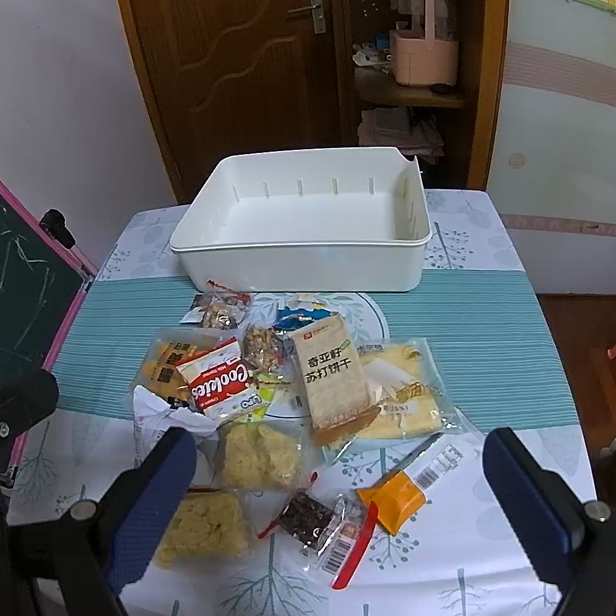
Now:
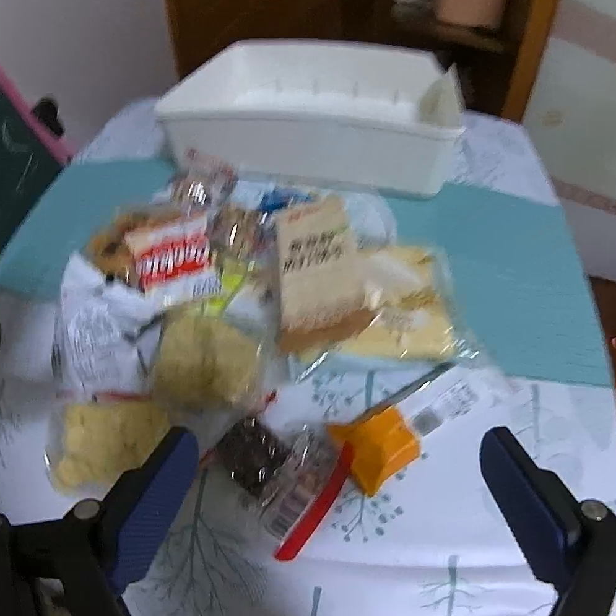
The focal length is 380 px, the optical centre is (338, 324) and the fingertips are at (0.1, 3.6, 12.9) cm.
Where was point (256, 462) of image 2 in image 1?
[310, 524]
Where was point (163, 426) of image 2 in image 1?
[237, 509]
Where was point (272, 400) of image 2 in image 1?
[314, 479]
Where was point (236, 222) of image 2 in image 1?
[262, 344]
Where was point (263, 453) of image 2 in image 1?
[314, 517]
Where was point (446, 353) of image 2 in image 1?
[435, 427]
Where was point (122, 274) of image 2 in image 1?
[181, 397]
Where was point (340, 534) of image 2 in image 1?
[376, 565]
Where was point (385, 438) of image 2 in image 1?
[398, 494]
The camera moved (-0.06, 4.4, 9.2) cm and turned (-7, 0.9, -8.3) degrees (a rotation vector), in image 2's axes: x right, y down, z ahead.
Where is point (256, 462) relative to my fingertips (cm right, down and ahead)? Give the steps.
Match in image 1: (310, 524)
Lens distortion: too large to triangulate
Estimated depth ≈ 21.6 cm
Right of the camera ≈ -5.0 cm
Down from the camera ≈ 8.4 cm
From the fingertips = (right, down, depth) − fingertips = (-5.0, 8.4, 21.6) − (0.1, 3.6, 12.9) = (-5.1, 4.8, 8.7) cm
Between the fingers? no
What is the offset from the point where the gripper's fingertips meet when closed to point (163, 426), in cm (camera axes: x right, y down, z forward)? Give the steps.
Match in image 1: (237, 509)
Lens distortion: significant, but it mostly cancels in the depth
Corrected for the turn = (237, 509) rotated by (7, -0.9, 8.3) degrees = (214, 440)
Disparity in x = 214 − 163 = 51 px
Pixels from centre = 214 − 338 = -124 px
Depth = (focal length × move right − pixels from centre × move ahead) / disparity = (380 × (-0.06) − (-124) × 9.2) / 51 = (-22.8 − (-1140.8)) / 51 = 1118 / 51 = 21.9 cm
Right of the camera ≈ -11.2 cm
Down from the camera ≈ 6.6 cm
From the fingertips = (right, down, depth) − fingertips = (-11.2, 6.6, 21.9) − (0.1, 3.6, 12.9) = (-11.3, 3.0, 9.0) cm
Between the fingers? no
